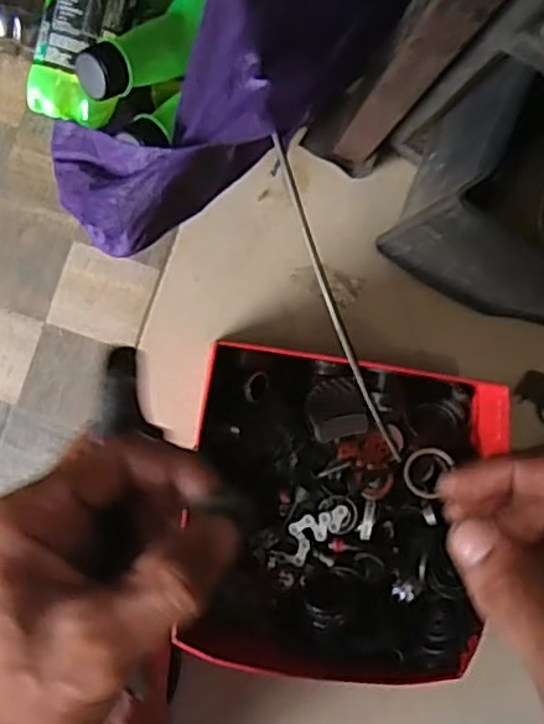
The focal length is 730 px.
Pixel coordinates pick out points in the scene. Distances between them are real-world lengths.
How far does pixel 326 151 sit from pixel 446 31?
21.2 centimetres

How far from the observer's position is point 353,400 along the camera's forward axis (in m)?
0.51

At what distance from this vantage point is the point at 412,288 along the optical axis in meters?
0.56

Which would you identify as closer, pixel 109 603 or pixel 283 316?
pixel 109 603

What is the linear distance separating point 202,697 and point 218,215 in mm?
365

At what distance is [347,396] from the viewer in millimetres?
512

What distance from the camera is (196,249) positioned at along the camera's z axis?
542 mm

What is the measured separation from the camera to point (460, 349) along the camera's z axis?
1.848 feet

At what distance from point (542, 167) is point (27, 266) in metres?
0.35

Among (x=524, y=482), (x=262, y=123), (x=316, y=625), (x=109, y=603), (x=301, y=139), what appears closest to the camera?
(x=109, y=603)

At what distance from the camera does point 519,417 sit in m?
0.56

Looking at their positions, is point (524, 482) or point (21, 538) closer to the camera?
point (21, 538)

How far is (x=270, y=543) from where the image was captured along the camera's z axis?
0.53 m

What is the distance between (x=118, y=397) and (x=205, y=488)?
54 mm

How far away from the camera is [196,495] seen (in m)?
0.25

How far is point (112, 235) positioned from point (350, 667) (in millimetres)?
326

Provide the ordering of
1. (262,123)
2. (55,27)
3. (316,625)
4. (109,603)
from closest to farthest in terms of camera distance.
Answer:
(109,603) < (262,123) < (55,27) < (316,625)

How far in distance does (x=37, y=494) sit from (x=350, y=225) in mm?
377

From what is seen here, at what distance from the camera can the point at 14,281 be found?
535mm

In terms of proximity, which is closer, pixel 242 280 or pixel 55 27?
pixel 55 27

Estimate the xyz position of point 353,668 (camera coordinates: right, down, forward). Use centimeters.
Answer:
(5.5, 20.8, 49.9)

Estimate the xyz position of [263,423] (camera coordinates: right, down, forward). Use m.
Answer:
(-0.006, 0.042, 0.496)

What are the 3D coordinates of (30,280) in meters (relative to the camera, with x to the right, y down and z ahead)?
(-0.180, -0.061, 0.537)
